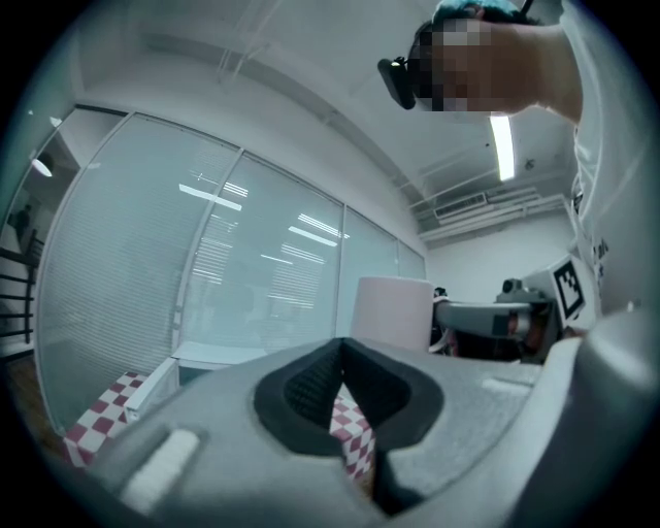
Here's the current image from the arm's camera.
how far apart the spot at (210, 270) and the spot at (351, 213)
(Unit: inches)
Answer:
61.9
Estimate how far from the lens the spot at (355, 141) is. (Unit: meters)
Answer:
2.175
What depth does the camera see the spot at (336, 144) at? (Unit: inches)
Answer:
76.5
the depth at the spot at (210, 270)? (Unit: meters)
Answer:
0.892
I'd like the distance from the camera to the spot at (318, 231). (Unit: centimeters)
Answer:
151.3
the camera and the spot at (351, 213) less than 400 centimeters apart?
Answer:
yes
